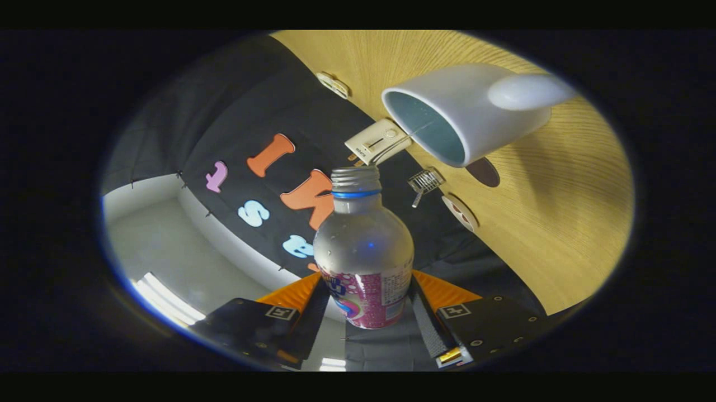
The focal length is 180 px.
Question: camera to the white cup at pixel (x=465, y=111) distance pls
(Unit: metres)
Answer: 0.084

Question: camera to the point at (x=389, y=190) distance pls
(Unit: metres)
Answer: 1.021

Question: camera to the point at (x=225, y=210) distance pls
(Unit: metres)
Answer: 1.036

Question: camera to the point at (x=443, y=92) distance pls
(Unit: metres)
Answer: 0.085

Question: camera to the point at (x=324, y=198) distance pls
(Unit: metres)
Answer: 1.011

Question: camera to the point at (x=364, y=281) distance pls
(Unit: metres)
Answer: 0.098

